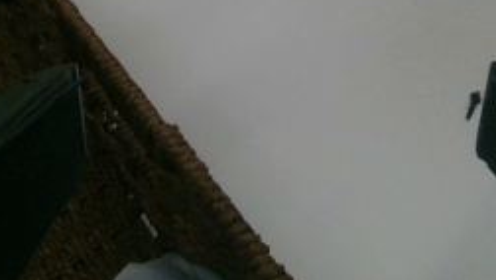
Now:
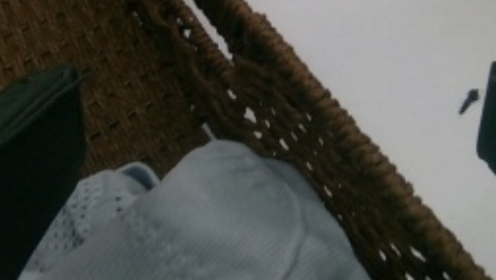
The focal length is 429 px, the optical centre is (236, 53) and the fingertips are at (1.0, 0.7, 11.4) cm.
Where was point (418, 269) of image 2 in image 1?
out of view
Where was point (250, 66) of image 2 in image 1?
[167, 176]
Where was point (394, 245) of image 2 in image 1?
out of view
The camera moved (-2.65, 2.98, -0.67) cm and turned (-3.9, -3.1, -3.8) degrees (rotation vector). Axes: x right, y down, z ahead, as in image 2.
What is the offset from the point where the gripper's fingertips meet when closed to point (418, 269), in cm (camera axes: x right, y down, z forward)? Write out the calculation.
In image 1: out of view, so can't triangulate
Depth ≈ 13.3 cm
Right of the camera = (x - centre x) · depth / focal length = (418 - 236) · 13.3 / 429 = 5.6 cm
Down from the camera = (y - centre y) · depth / focal length = (269 - 53) · 13.3 / 429 = 6.7 cm
From the fingertips = (right, down, depth) - fingertips = (5.6, 6.7, 13.3) - (1.0, 0.7, 11.4) = (4.6, 6.0, 1.9) cm
If I closed now, would that point be between the fingertips? no
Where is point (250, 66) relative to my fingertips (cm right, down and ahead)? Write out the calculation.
In image 1: (167, 176)
Lens distortion: small
Corrected for the turn = (167, 176) rotated by (3.9, 3.1, 3.8) degrees = (185, 140)
Shift in y = 140 - 66 = 74 px
Pixels from centre = 140 - 53 = 87 px
Depth = (focal length · move down - pixels from centre · move ahead) / shift = (429 · 2.98 - 87 · (-0.67)) / 74 = (1278.42 - (-58.29)) / 74 = 1336.71 / 74 = 18.1 cm
Right of the camera = (x - centre x) · depth / focal length = (250 - 236) · 18.1 / 429 = 0.6 cm
Down from the camera = (y - centre y) · depth / focal length = (66 - 53) · 18.1 / 429 = 0.5 cm
From the fingertips = (right, down, depth) - fingertips = (0.6, 0.5, 18.1) - (1.0, 0.7, 11.4) = (-0.4, -0.2, 6.7) cm
If I closed now, would that point be between the fingertips? no
